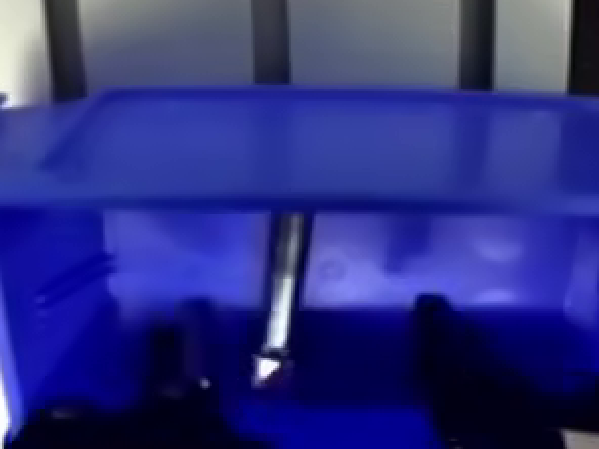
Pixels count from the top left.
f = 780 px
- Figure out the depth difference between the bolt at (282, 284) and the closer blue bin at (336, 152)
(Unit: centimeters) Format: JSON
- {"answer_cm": 5.7}
